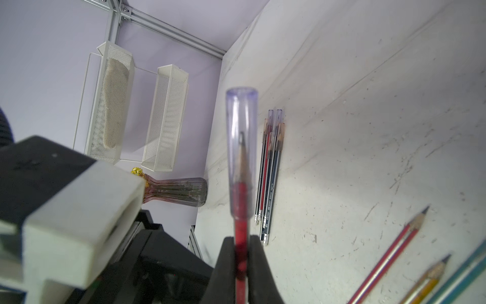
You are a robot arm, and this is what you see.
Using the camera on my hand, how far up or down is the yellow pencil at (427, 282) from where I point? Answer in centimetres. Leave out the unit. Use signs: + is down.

5.1

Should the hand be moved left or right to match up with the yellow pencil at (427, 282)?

right

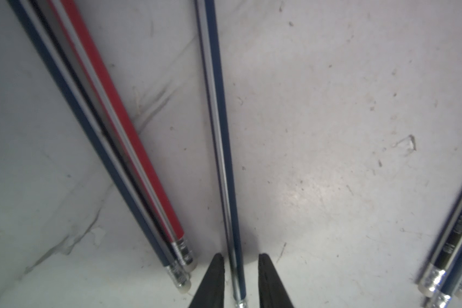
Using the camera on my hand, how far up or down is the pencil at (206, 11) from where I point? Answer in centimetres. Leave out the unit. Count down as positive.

-10.3

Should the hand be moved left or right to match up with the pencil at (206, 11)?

left

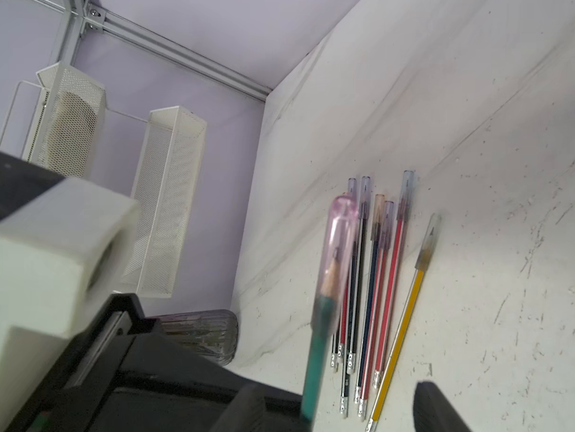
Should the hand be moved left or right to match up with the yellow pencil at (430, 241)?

right

